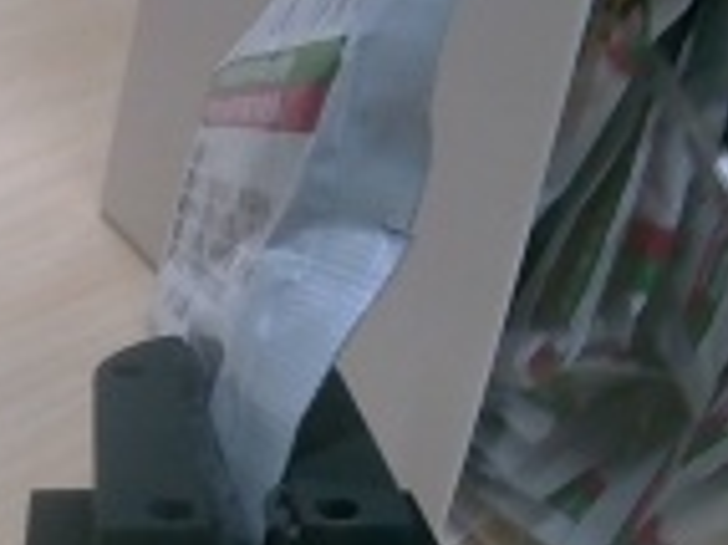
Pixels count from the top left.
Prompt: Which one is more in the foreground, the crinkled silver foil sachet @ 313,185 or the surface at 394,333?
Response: The crinkled silver foil sachet @ 313,185 is in front.

